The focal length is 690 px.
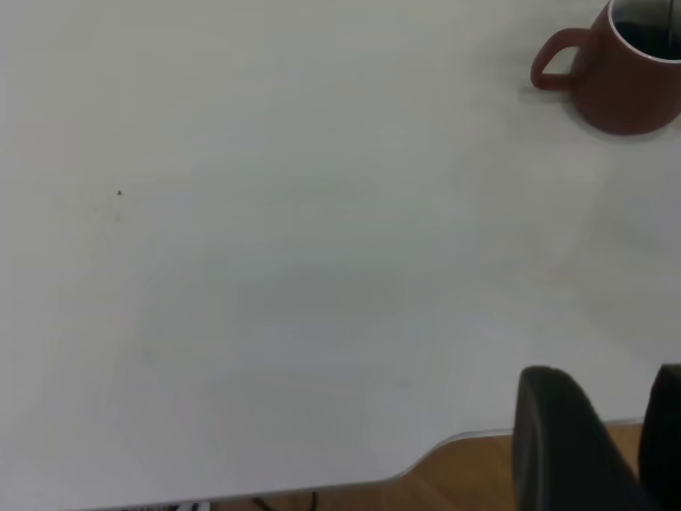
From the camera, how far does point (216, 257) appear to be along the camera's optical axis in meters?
0.514

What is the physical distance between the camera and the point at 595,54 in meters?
0.513

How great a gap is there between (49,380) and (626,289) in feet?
1.338

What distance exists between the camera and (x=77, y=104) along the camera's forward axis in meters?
0.576

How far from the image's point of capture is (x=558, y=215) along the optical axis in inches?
20.64

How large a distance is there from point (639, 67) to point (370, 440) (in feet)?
1.039

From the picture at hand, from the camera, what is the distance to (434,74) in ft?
1.915

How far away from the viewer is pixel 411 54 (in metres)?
0.593

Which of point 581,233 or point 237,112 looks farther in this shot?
point 237,112

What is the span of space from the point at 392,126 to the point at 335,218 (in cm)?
9.6

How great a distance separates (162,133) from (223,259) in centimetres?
12.6

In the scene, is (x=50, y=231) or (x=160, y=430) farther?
(x=50, y=231)

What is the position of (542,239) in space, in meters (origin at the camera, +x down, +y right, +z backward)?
(-0.012, 0.151, -0.516)

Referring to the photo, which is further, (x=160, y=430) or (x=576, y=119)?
(x=576, y=119)

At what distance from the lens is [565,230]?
51.9 cm

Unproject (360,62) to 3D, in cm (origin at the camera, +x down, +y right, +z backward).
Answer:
(-16.4, 1.7, -59.0)

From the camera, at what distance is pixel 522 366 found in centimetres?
47.4
